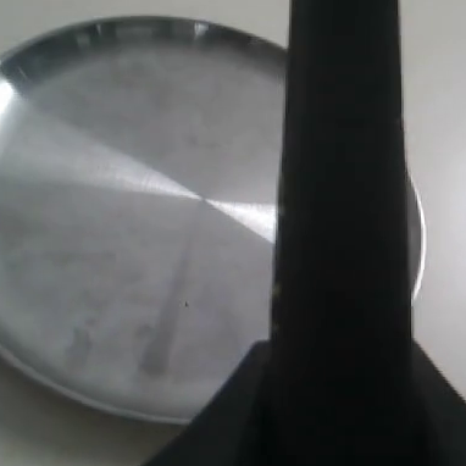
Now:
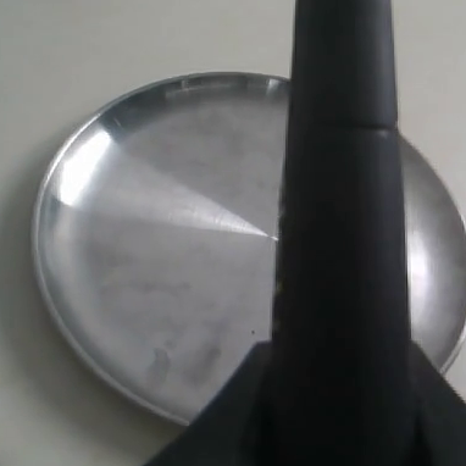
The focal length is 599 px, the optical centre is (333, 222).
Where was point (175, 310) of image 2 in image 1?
[96, 283]
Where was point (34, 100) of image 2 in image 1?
out of view
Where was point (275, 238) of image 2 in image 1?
[211, 202]
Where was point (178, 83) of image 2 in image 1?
[92, 28]
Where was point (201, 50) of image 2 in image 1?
out of view
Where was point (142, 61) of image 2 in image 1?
[49, 3]
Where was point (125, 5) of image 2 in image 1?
out of view
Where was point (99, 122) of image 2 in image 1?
[0, 72]
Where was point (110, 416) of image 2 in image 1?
[23, 406]
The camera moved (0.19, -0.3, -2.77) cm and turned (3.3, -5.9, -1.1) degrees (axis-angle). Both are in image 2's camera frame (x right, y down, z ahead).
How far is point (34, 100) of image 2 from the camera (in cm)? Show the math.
Same point in image 1: out of view, so can't triangulate
Estimated depth ≈ 40.2 cm
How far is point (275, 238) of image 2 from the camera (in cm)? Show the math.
Same point in image 1: (211, 202)
Lens distortion: small
Without the rotation = (211, 202) rotated by (-3.3, 5.9, 1.1) degrees = (274, 235)
Parallax in y = 235 − 238 = -3 px, too small to triangulate
Estimated depth ≈ 37.2 cm
